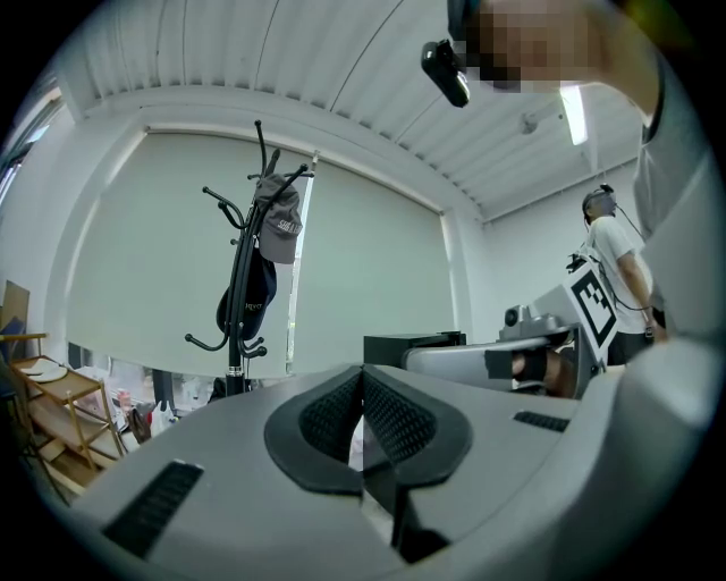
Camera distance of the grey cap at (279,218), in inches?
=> 17.4 inches.
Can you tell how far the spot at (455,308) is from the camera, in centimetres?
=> 191.4 centimetres.
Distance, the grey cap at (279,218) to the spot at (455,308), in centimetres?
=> 205.5 centimetres.
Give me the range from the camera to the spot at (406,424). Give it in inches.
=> 2.6 inches.
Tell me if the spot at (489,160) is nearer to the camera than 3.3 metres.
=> Yep.
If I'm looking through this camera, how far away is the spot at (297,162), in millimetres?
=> 1283 millimetres.
